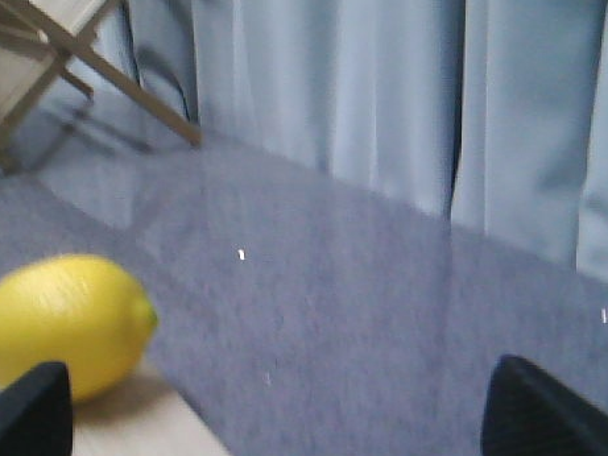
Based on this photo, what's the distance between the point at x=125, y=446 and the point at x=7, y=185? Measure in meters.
0.508 meters
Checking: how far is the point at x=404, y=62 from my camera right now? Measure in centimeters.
59.7 centimeters
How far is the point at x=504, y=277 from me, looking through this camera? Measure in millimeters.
484 millimeters
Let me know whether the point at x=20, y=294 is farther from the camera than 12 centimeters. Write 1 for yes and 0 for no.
1
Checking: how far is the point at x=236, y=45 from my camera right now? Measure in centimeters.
80.8 centimeters
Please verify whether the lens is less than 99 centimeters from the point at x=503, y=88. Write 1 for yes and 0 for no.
1
